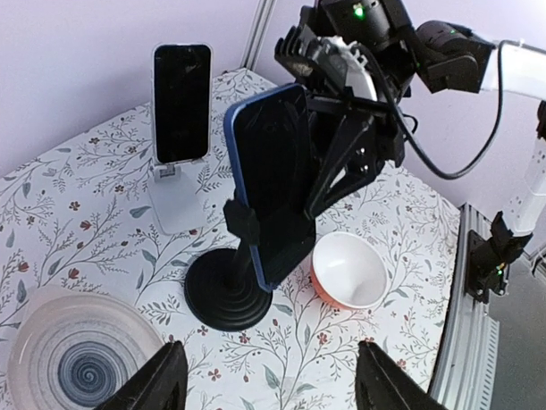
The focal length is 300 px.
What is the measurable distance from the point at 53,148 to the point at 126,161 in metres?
0.142

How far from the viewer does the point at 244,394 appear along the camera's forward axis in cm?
29.5

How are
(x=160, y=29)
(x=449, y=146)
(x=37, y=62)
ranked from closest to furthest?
(x=37, y=62) < (x=160, y=29) < (x=449, y=146)

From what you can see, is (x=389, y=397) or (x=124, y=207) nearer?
(x=389, y=397)

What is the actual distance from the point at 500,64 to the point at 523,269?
67.8 centimetres

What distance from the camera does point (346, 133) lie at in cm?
21.9

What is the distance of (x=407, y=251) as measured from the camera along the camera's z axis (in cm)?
52.2

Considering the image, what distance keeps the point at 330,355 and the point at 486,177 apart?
62.8 centimetres

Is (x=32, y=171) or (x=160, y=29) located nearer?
(x=32, y=171)

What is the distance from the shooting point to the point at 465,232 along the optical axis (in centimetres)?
62.5

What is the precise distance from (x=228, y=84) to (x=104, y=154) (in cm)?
37.9

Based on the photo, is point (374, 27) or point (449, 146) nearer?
point (374, 27)

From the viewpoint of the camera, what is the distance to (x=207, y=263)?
377mm

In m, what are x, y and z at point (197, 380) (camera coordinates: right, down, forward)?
(-0.083, 0.192, 0.290)

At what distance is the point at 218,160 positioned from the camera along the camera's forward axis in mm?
523

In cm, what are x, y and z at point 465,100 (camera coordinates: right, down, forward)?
(45.3, -24.6, 59.2)

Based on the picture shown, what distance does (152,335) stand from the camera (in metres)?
0.294

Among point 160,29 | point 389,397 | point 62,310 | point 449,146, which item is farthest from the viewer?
point 449,146

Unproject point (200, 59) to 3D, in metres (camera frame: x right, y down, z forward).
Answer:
(-0.085, -0.171, 0.323)

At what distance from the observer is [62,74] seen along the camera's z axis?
369 mm

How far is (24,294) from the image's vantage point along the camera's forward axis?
0.893 ft

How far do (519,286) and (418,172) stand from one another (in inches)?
16.09

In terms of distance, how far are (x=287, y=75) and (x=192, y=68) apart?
54.0cm
